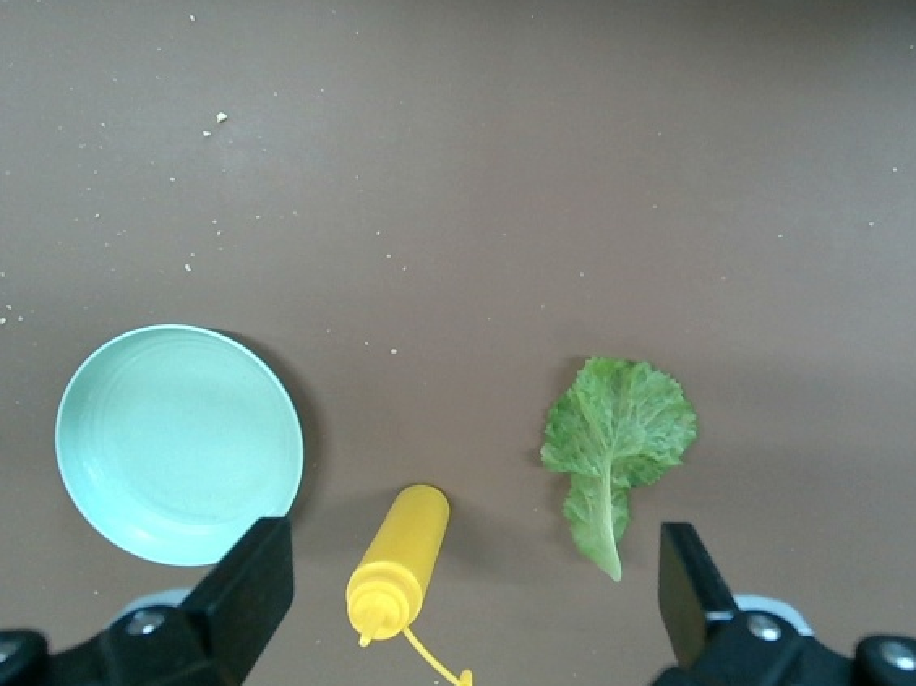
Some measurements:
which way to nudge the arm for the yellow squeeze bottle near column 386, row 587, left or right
From what I can see, left.
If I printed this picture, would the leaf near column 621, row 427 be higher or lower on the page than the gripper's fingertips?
The leaf near column 621, row 427 is higher in the picture.
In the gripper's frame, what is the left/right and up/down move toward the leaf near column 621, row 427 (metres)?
Move 0.092 m right and 0.072 m down.
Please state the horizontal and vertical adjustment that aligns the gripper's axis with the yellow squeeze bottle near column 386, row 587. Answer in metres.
Move 0.069 m left and 0.131 m down.
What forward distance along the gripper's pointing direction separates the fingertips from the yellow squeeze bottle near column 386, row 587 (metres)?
0.195 m ahead.
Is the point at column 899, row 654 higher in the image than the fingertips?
No.
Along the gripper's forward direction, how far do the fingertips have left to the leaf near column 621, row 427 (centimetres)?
Close to 32.4 cm.
